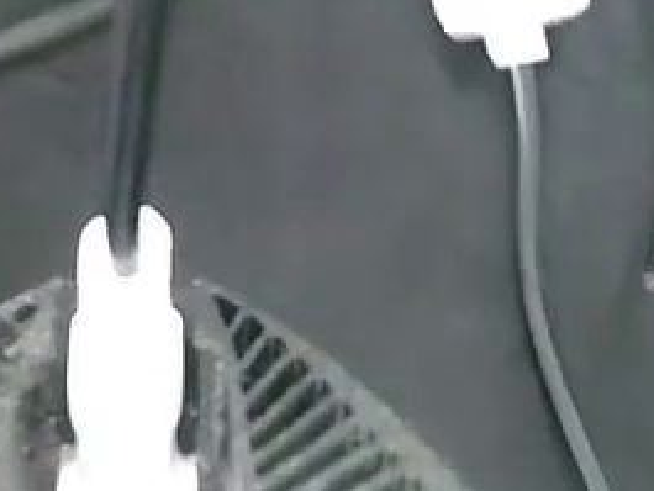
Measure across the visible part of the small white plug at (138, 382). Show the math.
True size ≈ 1.2 cm
Opposite edges: (67, 382), (183, 382)
Apparent size = 183 - 67 = 116 px
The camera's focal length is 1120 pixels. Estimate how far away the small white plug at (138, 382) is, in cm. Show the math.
Distance from the camera = focal length × true size / apparent size = 1120 × 1.2 / 116 = 11.6 cm
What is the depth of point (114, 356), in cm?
11.9
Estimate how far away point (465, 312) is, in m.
0.242
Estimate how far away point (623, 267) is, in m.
0.243
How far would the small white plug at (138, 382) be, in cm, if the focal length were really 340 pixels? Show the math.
Distance from the camera = focal length × true size / apparent size = 340 × 1.2 / 116 = 3.5 cm
